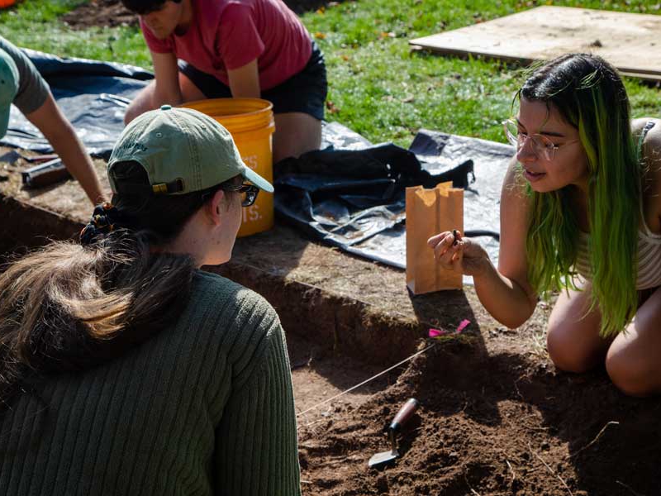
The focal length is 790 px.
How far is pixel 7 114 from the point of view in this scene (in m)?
3.52

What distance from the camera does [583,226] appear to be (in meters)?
2.71

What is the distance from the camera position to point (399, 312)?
11.5ft

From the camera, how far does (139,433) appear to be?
4.76 feet

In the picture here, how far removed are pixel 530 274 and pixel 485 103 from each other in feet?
10.3

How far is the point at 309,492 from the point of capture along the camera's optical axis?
2.82m

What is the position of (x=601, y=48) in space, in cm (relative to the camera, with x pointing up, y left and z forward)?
(166, -226, 663)

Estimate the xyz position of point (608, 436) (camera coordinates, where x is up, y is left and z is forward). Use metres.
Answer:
(-0.65, -0.96, 2.76)

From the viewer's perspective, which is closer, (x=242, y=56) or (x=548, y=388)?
(x=548, y=388)

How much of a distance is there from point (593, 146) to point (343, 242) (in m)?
2.02

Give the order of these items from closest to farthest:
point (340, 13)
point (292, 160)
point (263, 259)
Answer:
point (263, 259), point (292, 160), point (340, 13)

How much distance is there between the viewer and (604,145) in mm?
2291

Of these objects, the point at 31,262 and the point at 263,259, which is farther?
the point at 263,259

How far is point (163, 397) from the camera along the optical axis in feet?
4.79

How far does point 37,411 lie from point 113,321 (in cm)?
22

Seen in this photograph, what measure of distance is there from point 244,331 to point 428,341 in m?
1.89

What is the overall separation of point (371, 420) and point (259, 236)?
157cm

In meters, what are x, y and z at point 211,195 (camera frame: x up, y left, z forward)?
(0.11, 0.26, 1.71)

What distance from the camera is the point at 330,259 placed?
4.06m

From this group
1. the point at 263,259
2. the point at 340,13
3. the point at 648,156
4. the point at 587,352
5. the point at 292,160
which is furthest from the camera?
the point at 340,13

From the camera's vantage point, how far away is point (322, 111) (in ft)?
16.4

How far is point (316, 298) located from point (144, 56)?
452 cm
